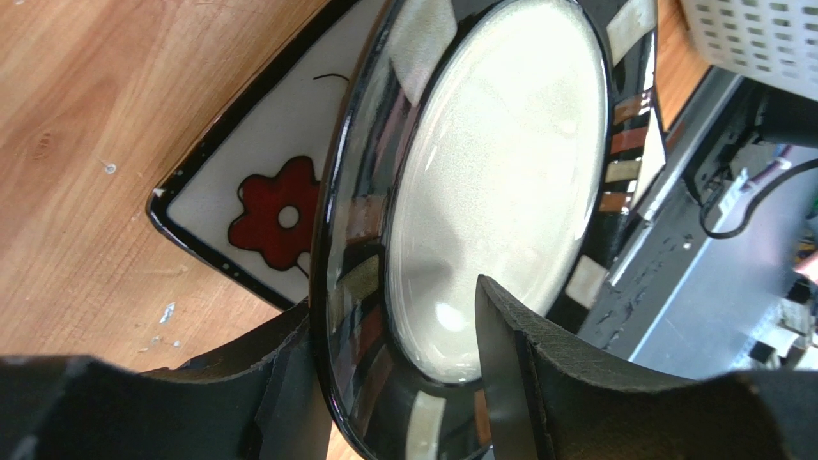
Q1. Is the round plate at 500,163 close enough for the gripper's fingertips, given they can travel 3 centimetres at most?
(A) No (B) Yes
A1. A

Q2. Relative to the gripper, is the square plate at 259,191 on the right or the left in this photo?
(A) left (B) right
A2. A

